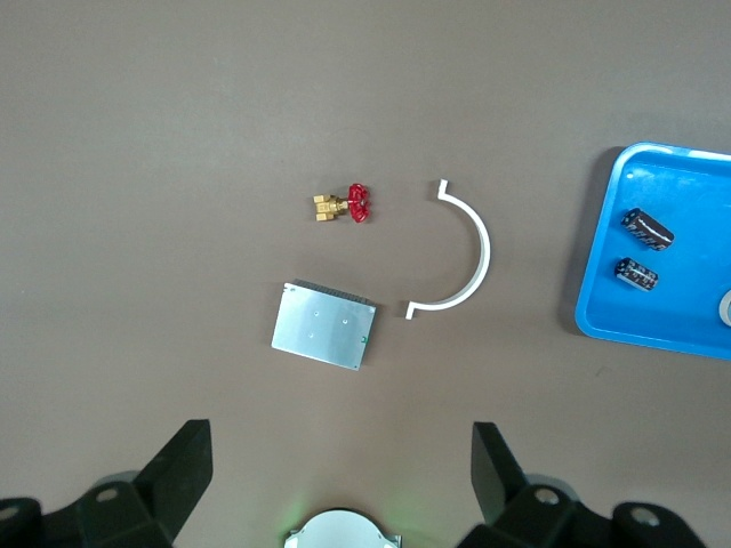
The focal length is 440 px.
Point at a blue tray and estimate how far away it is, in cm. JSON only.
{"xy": [679, 185], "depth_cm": 58.7}
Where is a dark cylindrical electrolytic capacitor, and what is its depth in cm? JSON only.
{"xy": [628, 268], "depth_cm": 58.7}
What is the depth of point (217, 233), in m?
0.641
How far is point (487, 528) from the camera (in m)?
0.087
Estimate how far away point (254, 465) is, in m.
0.716
